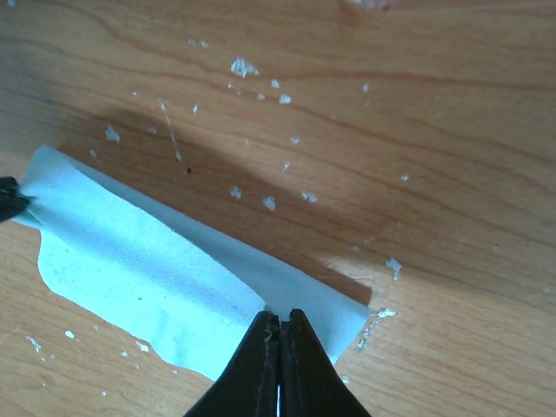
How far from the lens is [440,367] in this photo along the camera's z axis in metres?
0.117

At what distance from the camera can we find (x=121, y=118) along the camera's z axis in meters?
0.124

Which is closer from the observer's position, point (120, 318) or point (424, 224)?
point (424, 224)

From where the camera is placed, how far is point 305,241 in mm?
118

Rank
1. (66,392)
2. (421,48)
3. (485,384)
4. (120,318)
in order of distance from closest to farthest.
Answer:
(421,48)
(485,384)
(120,318)
(66,392)

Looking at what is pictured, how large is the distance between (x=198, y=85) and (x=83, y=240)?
0.240ft

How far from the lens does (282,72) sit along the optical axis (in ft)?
0.345

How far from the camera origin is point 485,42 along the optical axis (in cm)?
8.9

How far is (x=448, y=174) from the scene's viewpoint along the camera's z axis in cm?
10.0

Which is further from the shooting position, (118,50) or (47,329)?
(47,329)

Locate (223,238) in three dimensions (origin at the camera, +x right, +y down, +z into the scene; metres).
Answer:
(-0.019, 0.010, 0.123)

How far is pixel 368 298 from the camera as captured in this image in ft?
0.385

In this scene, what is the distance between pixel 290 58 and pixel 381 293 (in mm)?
80

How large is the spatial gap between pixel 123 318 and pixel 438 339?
12.5 cm

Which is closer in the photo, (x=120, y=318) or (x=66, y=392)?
(x=120, y=318)

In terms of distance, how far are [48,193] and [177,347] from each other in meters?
0.078

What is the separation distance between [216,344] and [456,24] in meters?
0.132

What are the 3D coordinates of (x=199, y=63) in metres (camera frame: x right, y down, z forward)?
(-0.025, -0.047, 0.111)

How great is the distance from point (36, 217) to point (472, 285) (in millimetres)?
151

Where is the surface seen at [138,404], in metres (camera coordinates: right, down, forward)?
(-0.066, 0.092, 0.163)

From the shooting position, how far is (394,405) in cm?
12.6

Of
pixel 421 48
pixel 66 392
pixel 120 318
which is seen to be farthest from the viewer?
pixel 66 392

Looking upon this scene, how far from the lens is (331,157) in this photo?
10.8 cm
